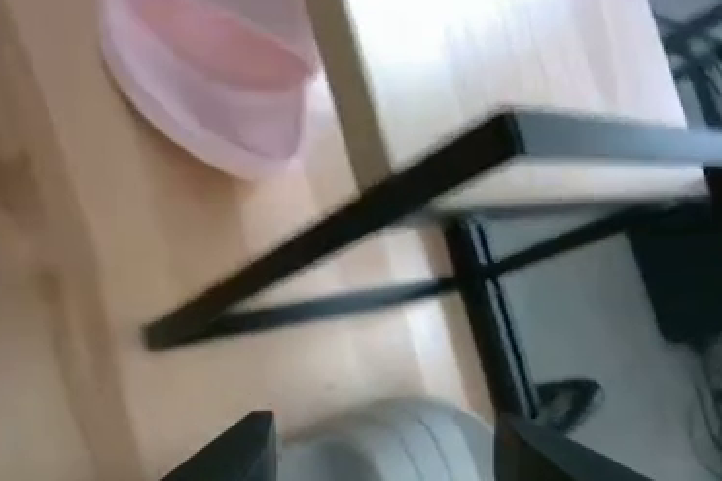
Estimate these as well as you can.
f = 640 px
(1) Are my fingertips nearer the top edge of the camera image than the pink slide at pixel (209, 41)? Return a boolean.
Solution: false
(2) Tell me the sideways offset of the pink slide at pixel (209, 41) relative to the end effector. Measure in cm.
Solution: left: 7
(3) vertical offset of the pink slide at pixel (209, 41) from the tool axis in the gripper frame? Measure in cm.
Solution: up: 7
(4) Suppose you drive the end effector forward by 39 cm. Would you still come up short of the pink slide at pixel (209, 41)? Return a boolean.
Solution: false
